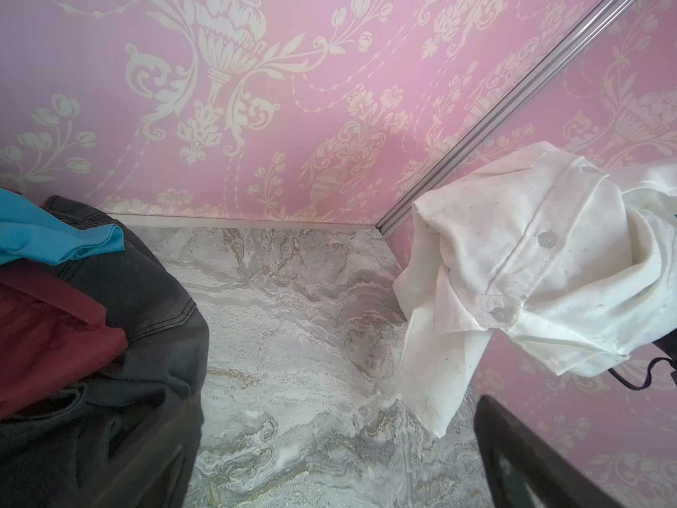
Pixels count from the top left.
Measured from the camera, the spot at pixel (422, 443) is 50.0cm away.
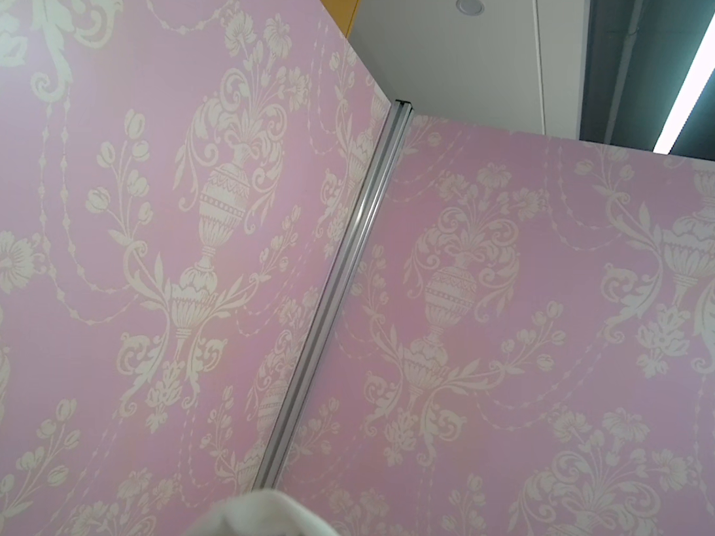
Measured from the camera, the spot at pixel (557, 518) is 65.6cm away.
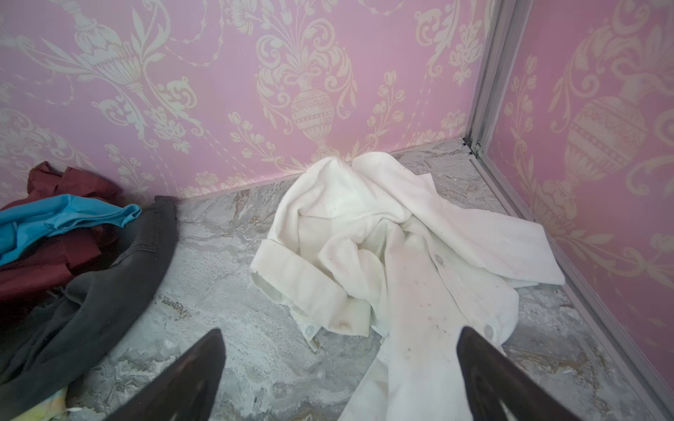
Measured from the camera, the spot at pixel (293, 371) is 29.0cm away.
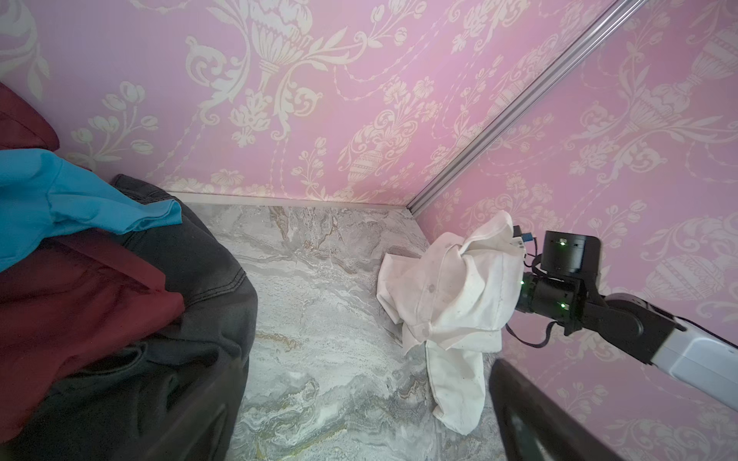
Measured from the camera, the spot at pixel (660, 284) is 52.1cm away.
